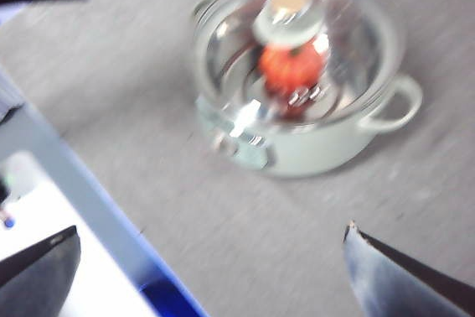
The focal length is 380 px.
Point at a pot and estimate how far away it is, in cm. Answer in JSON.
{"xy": [316, 151], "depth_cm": 42.5}
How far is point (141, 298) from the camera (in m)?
0.477
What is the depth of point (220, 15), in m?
0.501
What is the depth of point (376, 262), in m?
0.110
